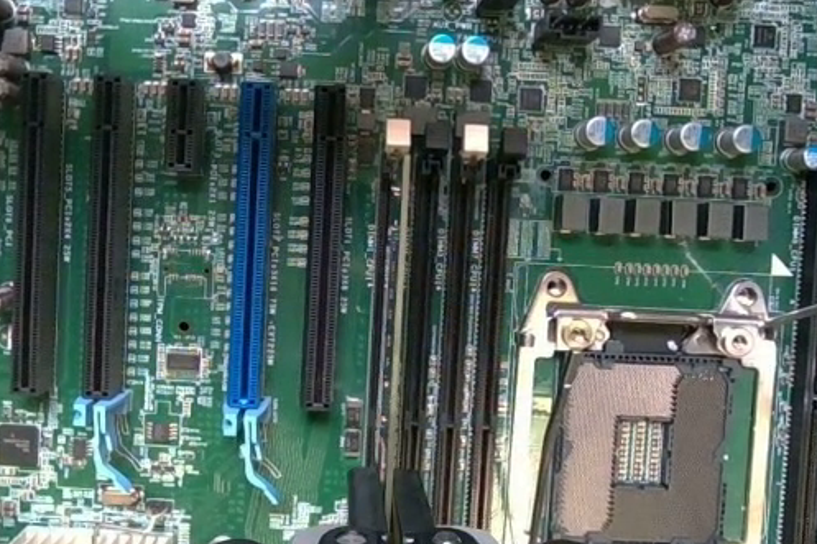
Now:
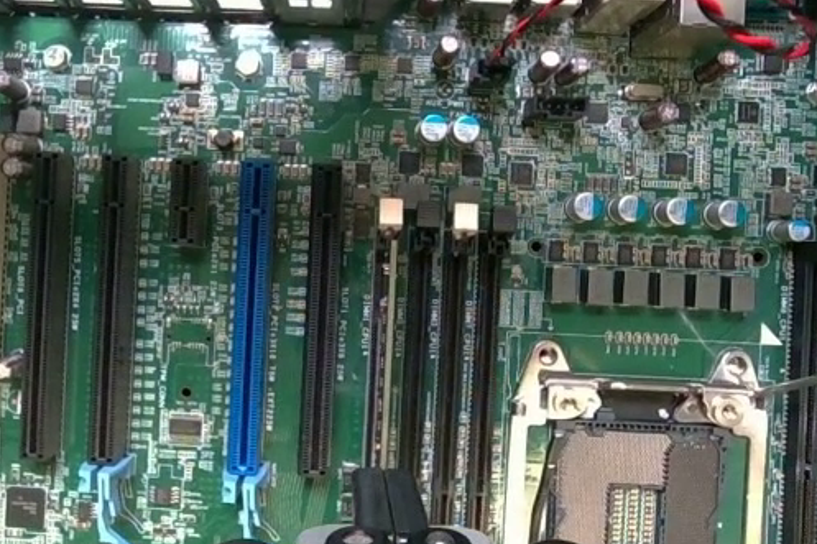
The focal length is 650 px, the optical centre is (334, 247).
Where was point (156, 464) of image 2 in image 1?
[154, 400]
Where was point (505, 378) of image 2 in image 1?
[513, 310]
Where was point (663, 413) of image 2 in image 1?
[672, 345]
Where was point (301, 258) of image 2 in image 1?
[303, 187]
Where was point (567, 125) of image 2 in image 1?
[579, 49]
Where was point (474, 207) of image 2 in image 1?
[484, 130]
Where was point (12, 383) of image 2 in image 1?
[2, 318]
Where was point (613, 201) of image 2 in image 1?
[626, 127]
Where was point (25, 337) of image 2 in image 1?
[15, 270]
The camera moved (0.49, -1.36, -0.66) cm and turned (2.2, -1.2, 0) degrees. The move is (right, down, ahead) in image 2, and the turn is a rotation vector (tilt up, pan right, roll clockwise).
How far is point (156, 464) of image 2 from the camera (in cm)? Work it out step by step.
In image 1: (154, 400)
Lens distortion: small
Corrected for the turn = (154, 400) rotated by (-2.2, 1.2, 0) degrees = (167, 426)
Shift in y = 426 - 464 = -38 px
Pixels from centre = 426 - 247 = 179 px
Depth = (focal length × move down - pixels from centre × move ahead) / shift = (650 × (-1.36) - 179 × (-0.66)) / (-38) = (-884 - (-118.14)) / (-38) = -765.86 / (-38) = 20.2 cm
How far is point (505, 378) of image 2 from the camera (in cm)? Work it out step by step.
In image 1: (513, 310)
Lens distortion: small
Corrected for the turn = (513, 310) rotated by (-2.2, 1.2, 0) degrees = (529, 336)
Shift in y = 336 - 378 = -42 px
Pixels from centre = 336 - 247 = 89 px
Depth = (focal length × move down - pixels from centre × move ahead) / shift = (650 × (-1.36) - 89 × (-0.66)) / (-42) = (-884 - (-58.74)) / (-42) = -825.26 / (-42) = 19.6 cm
